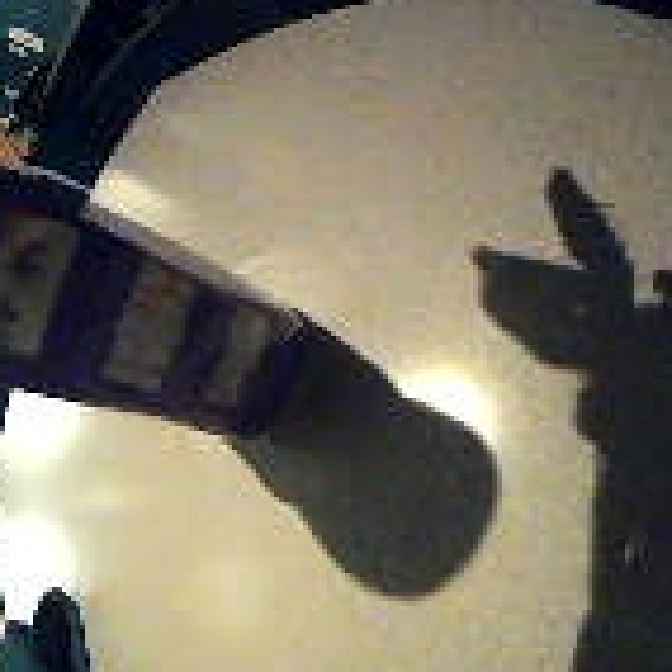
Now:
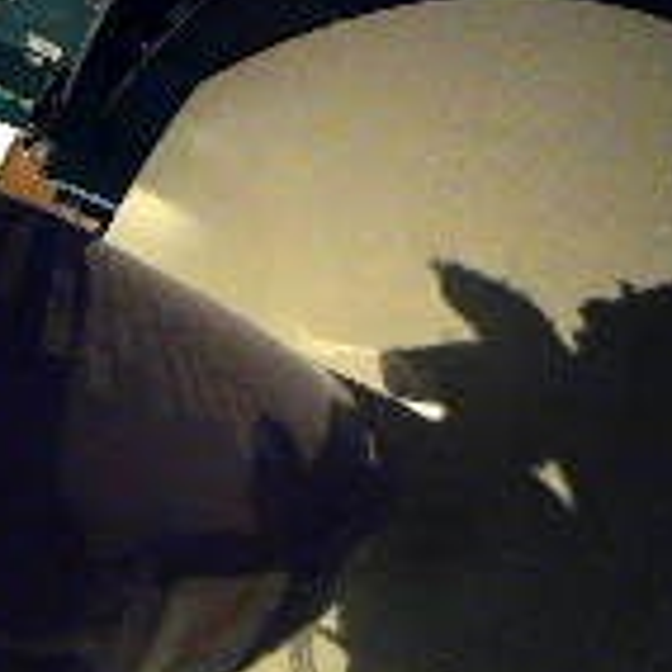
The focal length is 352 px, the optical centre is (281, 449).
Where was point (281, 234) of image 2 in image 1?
[174, 201]
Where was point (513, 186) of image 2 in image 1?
[274, 150]
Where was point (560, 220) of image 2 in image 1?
[287, 161]
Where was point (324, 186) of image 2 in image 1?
[199, 169]
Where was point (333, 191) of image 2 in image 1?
[202, 171]
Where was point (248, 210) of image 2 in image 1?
[163, 188]
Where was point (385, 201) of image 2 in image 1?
[221, 173]
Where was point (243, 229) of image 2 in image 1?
[158, 201]
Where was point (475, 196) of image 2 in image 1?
[256, 160]
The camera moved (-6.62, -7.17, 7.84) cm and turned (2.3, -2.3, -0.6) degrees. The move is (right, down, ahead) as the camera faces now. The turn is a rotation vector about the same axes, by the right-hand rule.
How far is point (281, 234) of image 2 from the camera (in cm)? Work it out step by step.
Match in image 1: (174, 201)
Lens distortion: too large to triangulate
Depth: about 14.7 cm
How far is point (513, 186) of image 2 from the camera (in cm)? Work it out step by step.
Match in image 1: (274, 150)
Lens distortion: too large to triangulate
Depth: about 7.7 cm
